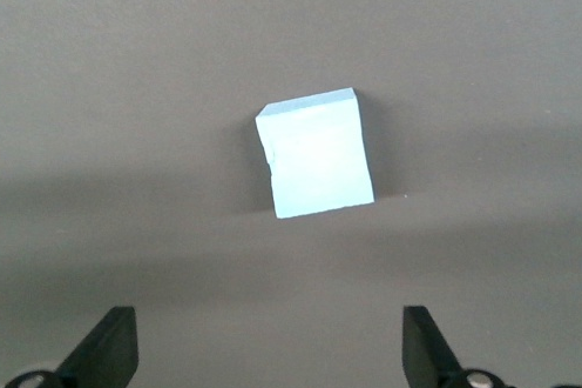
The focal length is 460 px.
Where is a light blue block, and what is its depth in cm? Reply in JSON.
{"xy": [312, 135], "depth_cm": 25.7}
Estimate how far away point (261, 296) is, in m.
0.347
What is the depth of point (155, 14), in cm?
29.6
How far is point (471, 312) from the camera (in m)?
0.343
